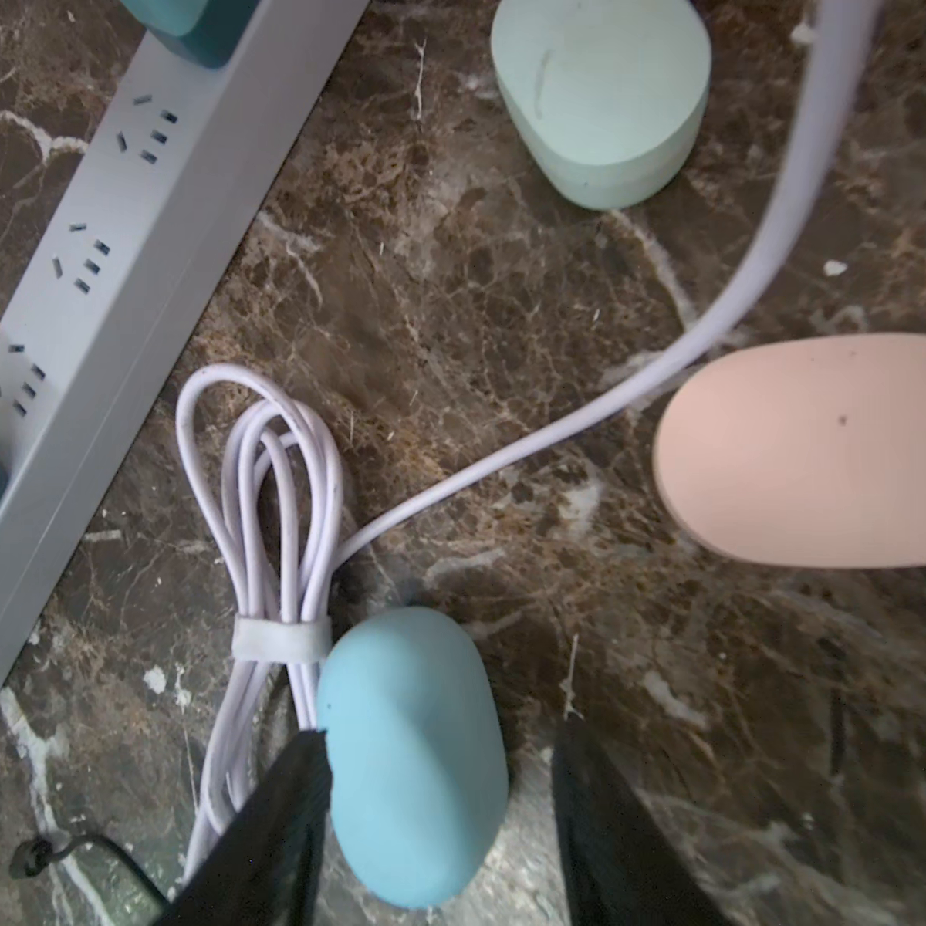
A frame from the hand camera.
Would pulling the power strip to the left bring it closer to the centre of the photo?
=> no
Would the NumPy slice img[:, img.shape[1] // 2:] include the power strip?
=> no
